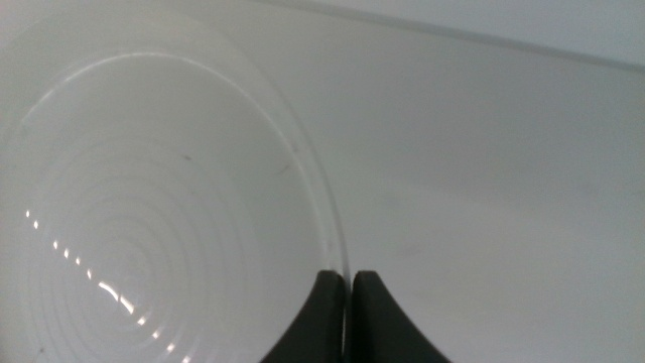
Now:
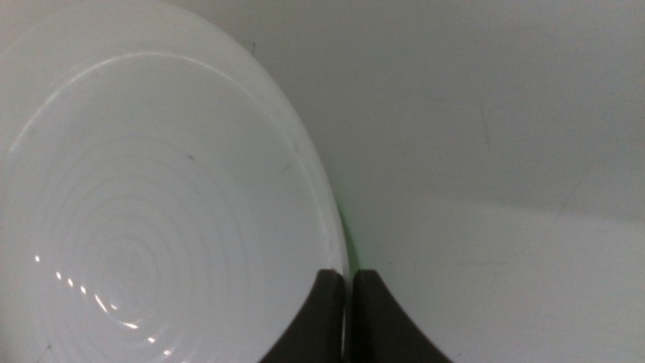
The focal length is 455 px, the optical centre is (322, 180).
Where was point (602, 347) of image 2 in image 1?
out of view
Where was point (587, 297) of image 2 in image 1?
out of view
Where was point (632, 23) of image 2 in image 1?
[499, 314]
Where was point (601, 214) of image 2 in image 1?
out of view
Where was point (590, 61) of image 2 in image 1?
[472, 329]
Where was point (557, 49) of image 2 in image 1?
[457, 318]
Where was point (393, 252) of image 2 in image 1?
out of view
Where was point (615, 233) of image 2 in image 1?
out of view
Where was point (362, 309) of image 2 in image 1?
on the gripper
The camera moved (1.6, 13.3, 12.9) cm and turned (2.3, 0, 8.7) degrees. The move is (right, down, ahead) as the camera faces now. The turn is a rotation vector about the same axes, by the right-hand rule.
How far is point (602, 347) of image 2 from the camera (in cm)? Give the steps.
In image 1: out of view, so can't triangulate
Depth by eye ≈ 14.9 cm
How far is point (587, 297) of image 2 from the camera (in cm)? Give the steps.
In image 1: out of view, so can't triangulate
Depth by eye ≈ 15.2 cm
